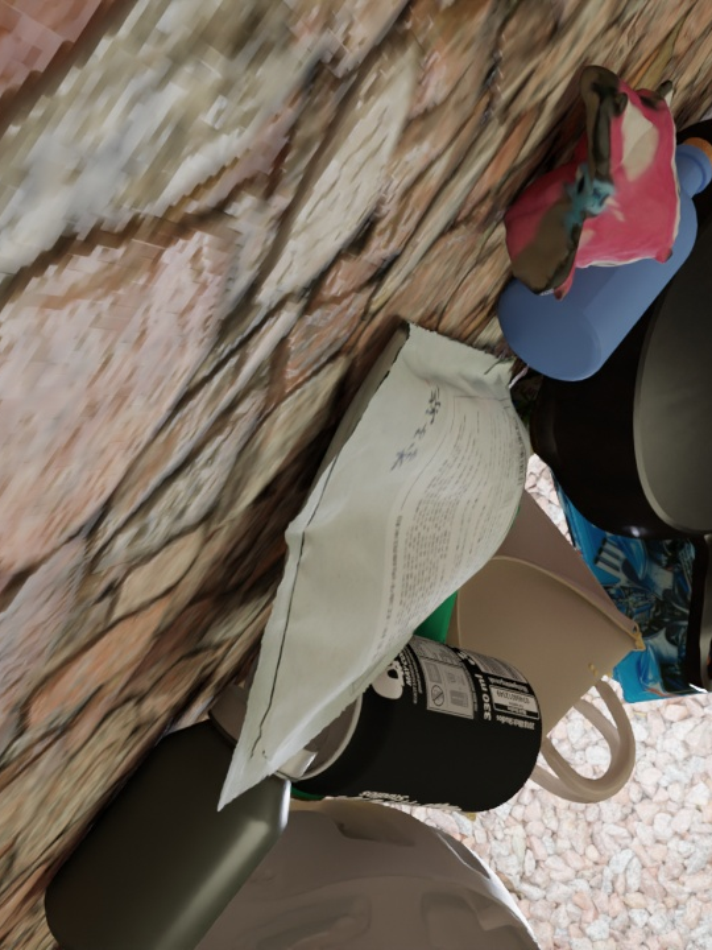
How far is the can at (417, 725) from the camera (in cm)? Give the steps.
Endpoints: (309, 744), (541, 742)
Physical size: about 11.1 cm
Size in pixels = sqrt((541 - 309)^2 + (744 - 742)^2) = 232 px
Focal length: about 1210 px
Depth = focal length * physical size / size in pixels = 1210 * 11.1 / 232 = 57.9 cm
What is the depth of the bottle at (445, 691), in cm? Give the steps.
Endpoints: (470, 584), (296, 794)
Physical size: about 14.9 cm
Size in pixels = sqrt((470 - 296)^2 + (794 - 584)^2) = 273 px
Depth = focal length * physical size / size in pixels = 1210 * 14.9 / 273 = 66.0 cm
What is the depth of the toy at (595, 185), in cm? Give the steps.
Endpoints: (587, 65), (587, 268)
Physical size: about 6.2 cm
Size in pixels = 268 - 65 = 203 px
Depth = focal length * physical size / size in pixels = 1210 * 6.2 / 203 = 37.0 cm
